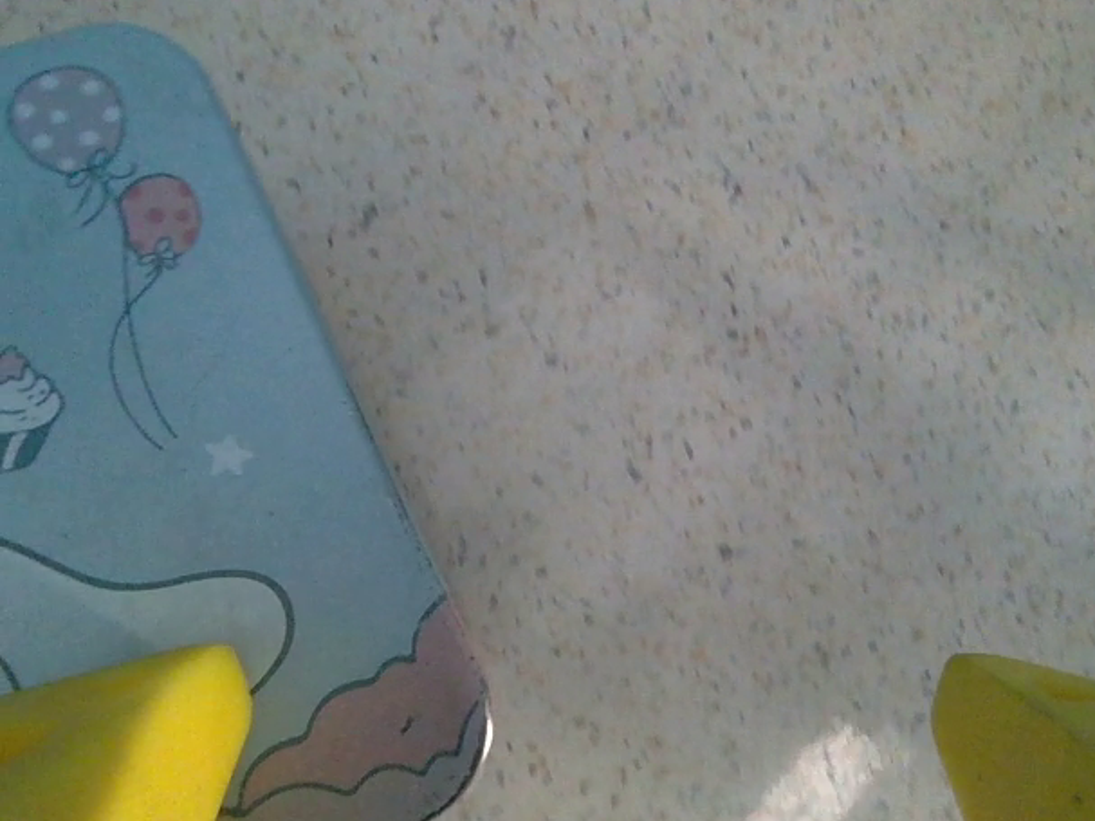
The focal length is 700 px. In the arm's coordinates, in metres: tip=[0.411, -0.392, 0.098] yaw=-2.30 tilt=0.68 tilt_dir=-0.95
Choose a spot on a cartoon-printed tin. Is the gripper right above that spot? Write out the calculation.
Cartoon-printed tin: at (179, 450)
Spot straight below the gripper: (529, 632)
Gap right in the picture ≈ -0.056 m
Gap up in the picture ≈ 0.031 m
Picture right, in the arm's axes = (cos(yaw), sin(yaw)) = (cos(-2.30), sin(-2.30)) = (-0.666, -0.746)
Picture up, in the arm's axes = (-sin(yaw), cos(yaw)) = (0.746, -0.666)
Move = gap right × picture right + gap up × picture up = -0.056 × (-0.666, -0.746) + 0.031 × (0.746, -0.666) = (0.060, 0.021) m
New position = tip + move = (0.411, -0.392) + (0.060, 0.021) = (0.471, -0.371) m
Distance to move = √(0.060² + 0.021²) = 0.064 m
Lined up (within 0.02 m)? 0.064 ≥ 0.02, so no
